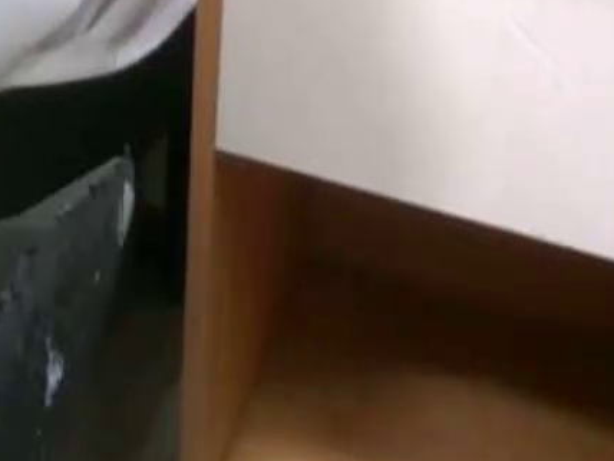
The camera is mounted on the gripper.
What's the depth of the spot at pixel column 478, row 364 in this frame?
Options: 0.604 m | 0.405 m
0.604 m

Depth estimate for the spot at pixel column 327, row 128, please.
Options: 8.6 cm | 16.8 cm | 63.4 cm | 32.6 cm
32.6 cm

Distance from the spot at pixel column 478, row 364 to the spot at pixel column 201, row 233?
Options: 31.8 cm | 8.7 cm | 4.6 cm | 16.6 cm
31.8 cm

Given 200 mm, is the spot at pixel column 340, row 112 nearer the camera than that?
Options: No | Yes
No

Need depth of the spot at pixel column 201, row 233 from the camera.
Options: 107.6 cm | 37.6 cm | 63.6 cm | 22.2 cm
37.6 cm

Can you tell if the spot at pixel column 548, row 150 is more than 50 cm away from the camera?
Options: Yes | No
No

